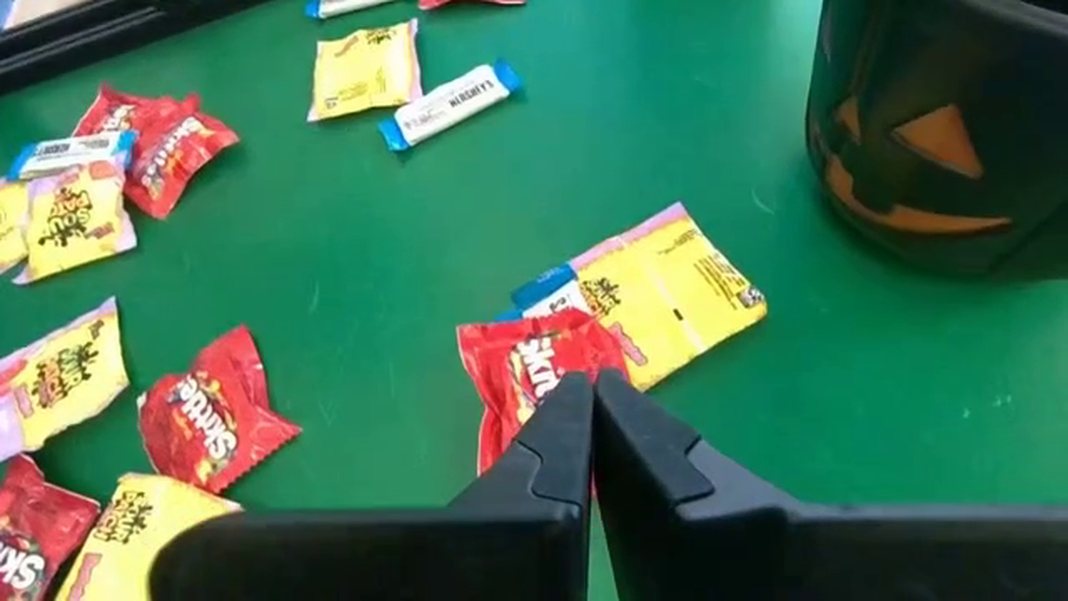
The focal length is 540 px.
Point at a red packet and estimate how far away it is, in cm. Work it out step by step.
Position in the image: (209, 424)
Opposite edges: (151, 461), (265, 383)
Size in the image = sqrt((265 - 151)^2 + (461 - 383)^2) = 138 px
Real size ≈ 6.7 cm
Distance from the camera = focal length * real size / size in the image = 540 * 6.7 / 138 = 26.2 cm
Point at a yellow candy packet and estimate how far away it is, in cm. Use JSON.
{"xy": [157, 508], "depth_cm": 25.2}
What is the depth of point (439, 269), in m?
0.298
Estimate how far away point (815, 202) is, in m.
0.274
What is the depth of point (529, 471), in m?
0.066
